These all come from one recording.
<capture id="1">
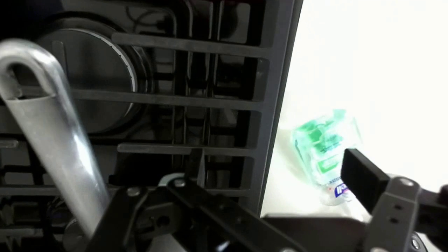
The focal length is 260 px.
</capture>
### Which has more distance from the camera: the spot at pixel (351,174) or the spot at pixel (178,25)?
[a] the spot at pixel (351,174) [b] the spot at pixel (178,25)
[b] the spot at pixel (178,25)

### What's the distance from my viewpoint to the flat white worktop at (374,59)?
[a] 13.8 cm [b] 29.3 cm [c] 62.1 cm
[b] 29.3 cm

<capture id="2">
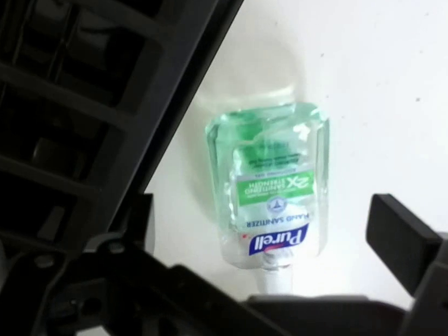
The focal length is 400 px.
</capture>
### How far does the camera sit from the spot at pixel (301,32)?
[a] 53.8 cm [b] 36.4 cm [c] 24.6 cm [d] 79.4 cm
[c] 24.6 cm

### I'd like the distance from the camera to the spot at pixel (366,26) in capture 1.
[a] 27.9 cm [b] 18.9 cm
[a] 27.9 cm

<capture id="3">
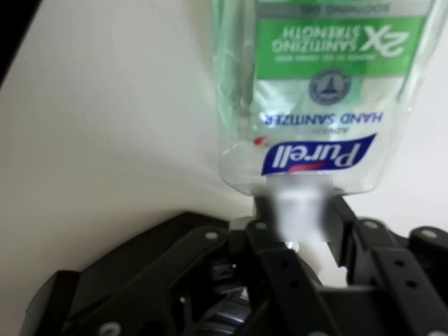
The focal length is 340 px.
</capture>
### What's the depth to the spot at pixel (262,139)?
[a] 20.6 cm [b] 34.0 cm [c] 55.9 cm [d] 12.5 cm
[d] 12.5 cm

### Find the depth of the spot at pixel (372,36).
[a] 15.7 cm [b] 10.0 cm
[b] 10.0 cm

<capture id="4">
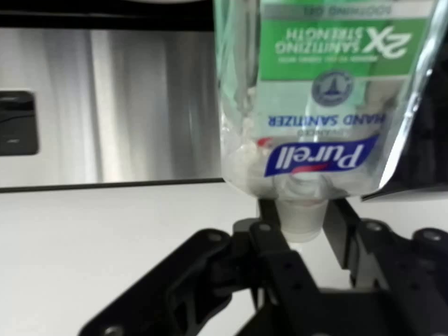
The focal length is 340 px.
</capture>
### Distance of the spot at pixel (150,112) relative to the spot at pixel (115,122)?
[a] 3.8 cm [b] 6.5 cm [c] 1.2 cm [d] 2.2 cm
[a] 3.8 cm

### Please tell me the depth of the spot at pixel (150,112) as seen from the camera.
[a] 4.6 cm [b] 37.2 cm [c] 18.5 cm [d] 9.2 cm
[b] 37.2 cm

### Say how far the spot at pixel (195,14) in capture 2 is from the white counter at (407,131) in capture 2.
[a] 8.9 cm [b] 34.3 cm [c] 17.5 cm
[c] 17.5 cm

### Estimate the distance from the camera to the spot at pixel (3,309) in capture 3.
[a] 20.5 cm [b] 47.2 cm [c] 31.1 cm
[c] 31.1 cm

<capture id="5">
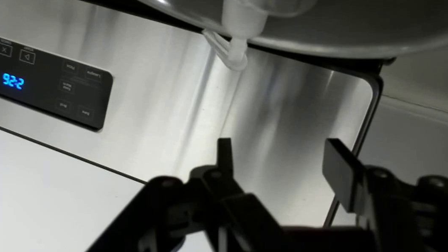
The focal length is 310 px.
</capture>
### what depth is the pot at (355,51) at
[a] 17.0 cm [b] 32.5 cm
[a] 17.0 cm

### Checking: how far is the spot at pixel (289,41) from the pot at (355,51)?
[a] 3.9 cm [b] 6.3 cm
[a] 3.9 cm

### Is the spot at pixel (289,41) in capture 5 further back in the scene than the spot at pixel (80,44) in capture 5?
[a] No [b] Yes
[a] No

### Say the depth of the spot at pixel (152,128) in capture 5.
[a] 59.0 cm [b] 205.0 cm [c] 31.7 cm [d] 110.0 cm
[c] 31.7 cm

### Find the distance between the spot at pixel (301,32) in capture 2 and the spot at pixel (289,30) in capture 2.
0.8 cm

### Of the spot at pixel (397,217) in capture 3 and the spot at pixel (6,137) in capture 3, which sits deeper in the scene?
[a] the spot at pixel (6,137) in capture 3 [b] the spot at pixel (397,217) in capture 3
[b] the spot at pixel (397,217) in capture 3

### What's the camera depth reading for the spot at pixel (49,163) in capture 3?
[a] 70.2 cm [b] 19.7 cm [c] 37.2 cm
[b] 19.7 cm

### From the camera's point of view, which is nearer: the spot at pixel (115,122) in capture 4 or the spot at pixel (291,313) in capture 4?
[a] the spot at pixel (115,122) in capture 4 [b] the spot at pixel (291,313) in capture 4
[b] the spot at pixel (291,313) in capture 4

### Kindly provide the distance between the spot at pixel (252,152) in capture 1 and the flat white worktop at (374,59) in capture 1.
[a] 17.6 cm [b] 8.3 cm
[a] 17.6 cm

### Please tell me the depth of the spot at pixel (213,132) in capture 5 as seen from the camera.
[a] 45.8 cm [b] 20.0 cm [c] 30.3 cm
[c] 30.3 cm

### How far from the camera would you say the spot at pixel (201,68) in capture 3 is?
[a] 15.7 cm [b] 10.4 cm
[a] 15.7 cm

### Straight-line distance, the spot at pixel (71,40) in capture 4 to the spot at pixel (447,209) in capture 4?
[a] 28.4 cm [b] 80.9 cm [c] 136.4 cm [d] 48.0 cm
[d] 48.0 cm

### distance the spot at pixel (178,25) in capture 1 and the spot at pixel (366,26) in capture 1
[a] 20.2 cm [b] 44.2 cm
[a] 20.2 cm

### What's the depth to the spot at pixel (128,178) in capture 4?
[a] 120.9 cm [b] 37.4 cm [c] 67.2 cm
[b] 37.4 cm

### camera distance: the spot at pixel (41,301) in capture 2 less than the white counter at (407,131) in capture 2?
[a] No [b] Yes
[b] Yes

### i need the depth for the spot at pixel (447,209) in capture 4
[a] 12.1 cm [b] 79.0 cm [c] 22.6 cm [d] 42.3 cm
[d] 42.3 cm

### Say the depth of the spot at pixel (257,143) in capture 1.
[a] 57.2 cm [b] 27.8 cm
[b] 27.8 cm

